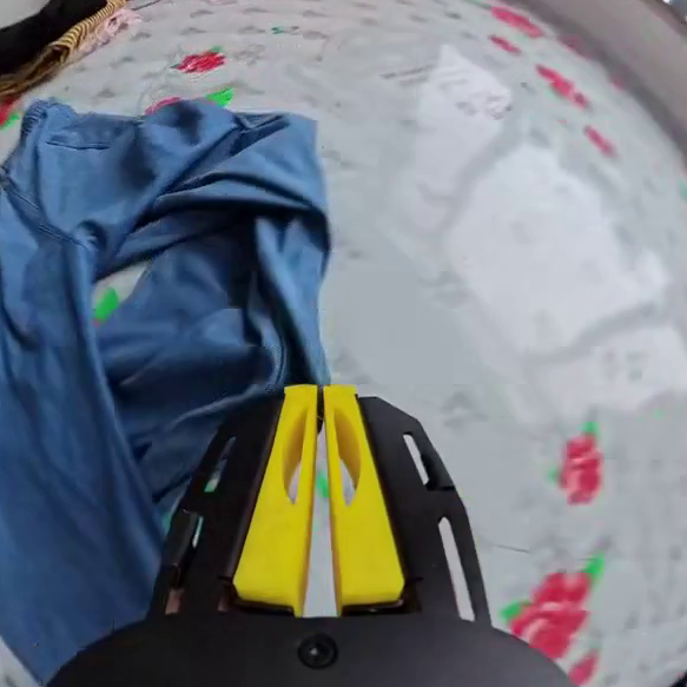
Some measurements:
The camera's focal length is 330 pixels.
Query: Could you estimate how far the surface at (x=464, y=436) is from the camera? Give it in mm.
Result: 222
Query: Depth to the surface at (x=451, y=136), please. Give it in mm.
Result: 306
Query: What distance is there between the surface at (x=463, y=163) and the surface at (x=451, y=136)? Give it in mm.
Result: 41
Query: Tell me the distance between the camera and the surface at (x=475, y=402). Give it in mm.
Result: 230
